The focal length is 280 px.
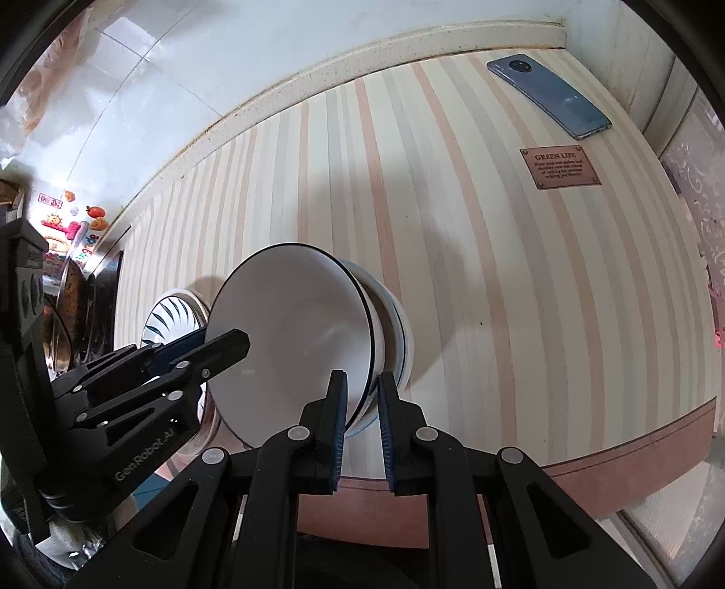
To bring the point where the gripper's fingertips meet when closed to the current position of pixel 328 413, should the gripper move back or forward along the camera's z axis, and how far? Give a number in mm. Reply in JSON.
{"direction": "back", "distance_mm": 38}

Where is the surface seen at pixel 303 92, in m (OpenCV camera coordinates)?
(-0.079, -0.304, 0.305)

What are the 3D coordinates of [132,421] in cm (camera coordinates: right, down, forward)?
(-9.0, 4.5, 7.7)

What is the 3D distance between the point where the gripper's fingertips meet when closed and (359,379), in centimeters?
3.8

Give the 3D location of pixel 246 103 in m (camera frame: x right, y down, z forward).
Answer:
(-0.169, -0.303, 0.312)

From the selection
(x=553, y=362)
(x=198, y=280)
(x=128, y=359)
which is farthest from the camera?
(x=198, y=280)

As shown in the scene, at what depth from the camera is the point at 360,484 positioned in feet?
0.687

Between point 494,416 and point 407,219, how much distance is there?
0.576 feet

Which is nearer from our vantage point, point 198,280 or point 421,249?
point 421,249

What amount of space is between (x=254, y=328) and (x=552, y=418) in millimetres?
224

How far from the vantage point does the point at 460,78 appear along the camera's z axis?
23.1cm

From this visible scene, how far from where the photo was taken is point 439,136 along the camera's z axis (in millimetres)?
231

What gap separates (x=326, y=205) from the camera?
10.48 inches

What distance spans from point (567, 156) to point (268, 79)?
1.259 feet

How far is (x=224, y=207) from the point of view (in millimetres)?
336

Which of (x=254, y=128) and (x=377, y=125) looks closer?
(x=377, y=125)

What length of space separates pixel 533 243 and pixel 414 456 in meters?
0.191

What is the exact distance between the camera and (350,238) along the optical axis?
24.9cm

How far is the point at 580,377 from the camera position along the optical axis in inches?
6.19

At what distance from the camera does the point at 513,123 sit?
202mm

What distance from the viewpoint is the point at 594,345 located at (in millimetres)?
156

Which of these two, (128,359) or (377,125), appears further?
(377,125)

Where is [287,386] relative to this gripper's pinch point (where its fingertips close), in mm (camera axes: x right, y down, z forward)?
(-51, 19, 58)

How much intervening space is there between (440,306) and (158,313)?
337 millimetres

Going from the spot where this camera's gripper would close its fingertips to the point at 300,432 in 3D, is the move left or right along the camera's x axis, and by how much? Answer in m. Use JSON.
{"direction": "left", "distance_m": 0.019}

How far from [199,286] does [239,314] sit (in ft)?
0.697

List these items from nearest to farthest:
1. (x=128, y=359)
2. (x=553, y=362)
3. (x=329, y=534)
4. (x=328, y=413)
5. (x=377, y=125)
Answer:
(x=328, y=413) → (x=128, y=359) → (x=553, y=362) → (x=329, y=534) → (x=377, y=125)
